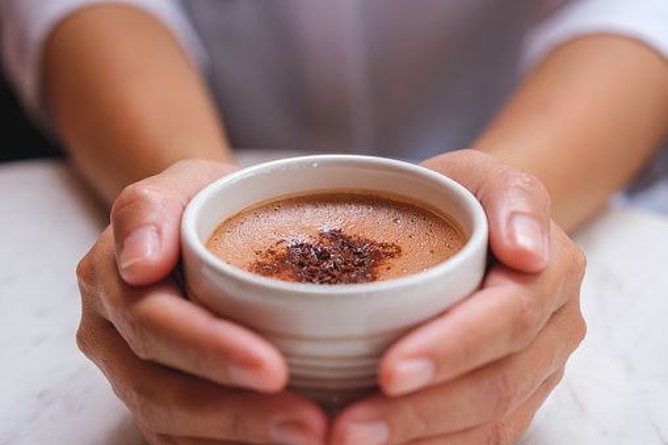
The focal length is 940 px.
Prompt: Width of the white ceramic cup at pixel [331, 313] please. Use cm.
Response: 8.5 cm

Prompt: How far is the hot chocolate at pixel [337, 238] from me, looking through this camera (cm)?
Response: 32.8 cm

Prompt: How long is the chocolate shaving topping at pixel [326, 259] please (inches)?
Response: 1.9 in

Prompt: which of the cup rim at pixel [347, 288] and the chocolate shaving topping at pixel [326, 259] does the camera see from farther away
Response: the chocolate shaving topping

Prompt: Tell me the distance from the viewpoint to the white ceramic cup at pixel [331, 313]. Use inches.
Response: 10.2 in

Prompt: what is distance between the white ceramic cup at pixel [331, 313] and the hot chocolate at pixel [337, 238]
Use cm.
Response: 7.3 cm

